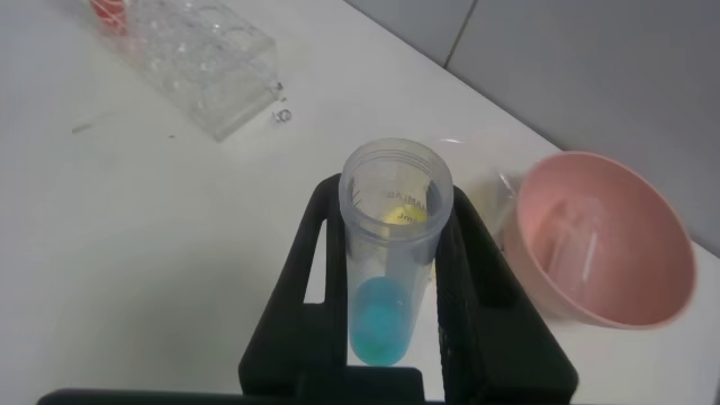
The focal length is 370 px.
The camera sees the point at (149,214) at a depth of 31.6 centimetres.
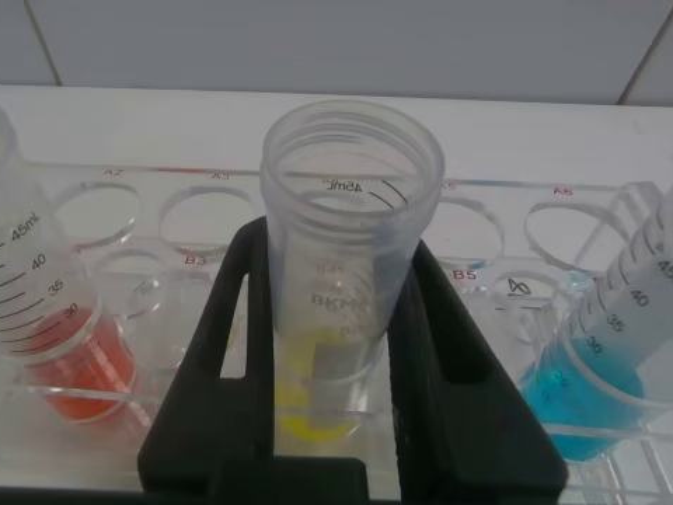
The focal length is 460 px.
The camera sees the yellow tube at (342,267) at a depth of 9.4 centimetres.
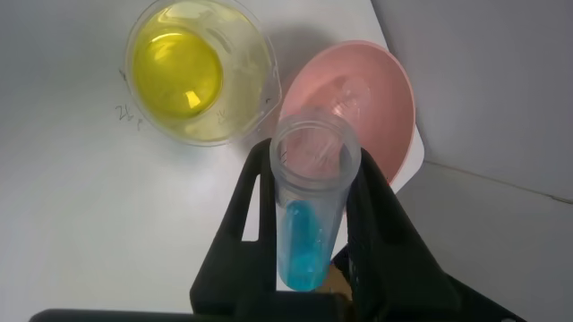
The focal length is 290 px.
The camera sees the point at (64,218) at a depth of 23.4 centimetres.
